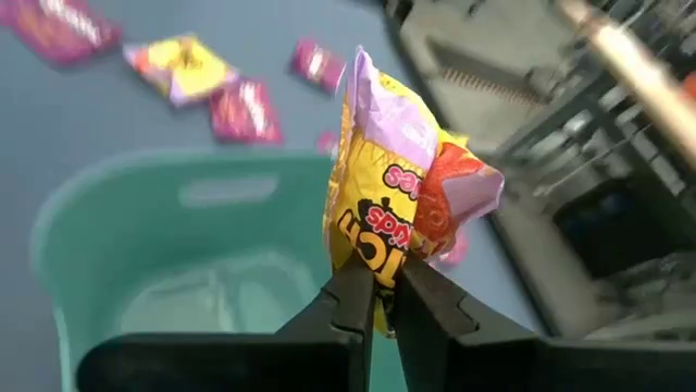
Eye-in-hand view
What's the camera depth reading for pixel (278,284)?
Answer: 29 cm
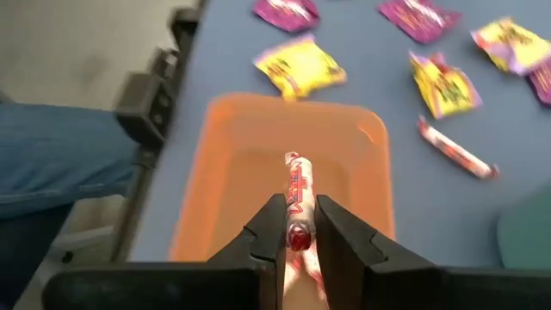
What's the camera depth reading for pixel (48,220)?
Answer: 52 cm
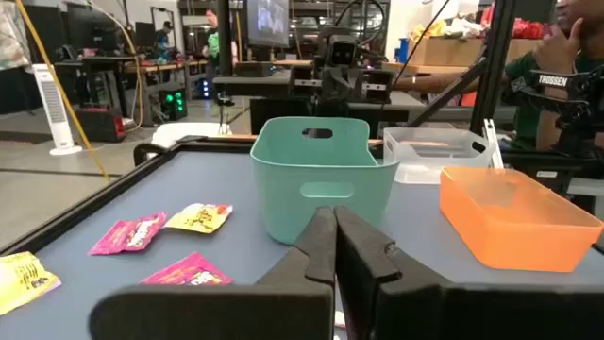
What's the camera depth reading for pixel (287,276)?
Answer: 6 cm
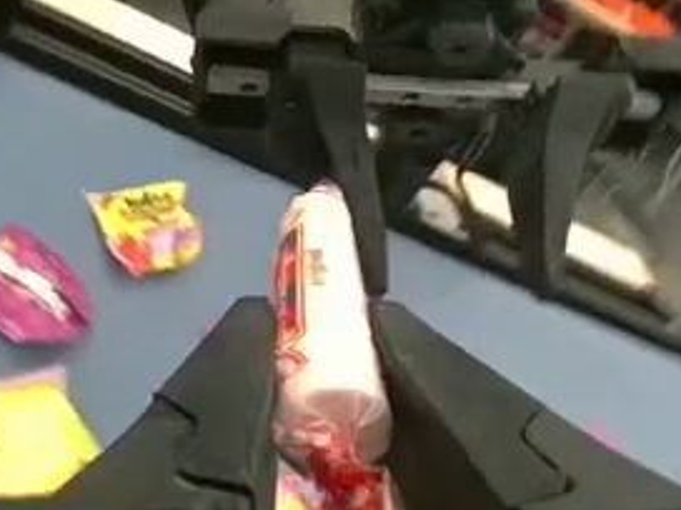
What's the camera depth reading for pixel (446,86)?
Answer: 30 cm
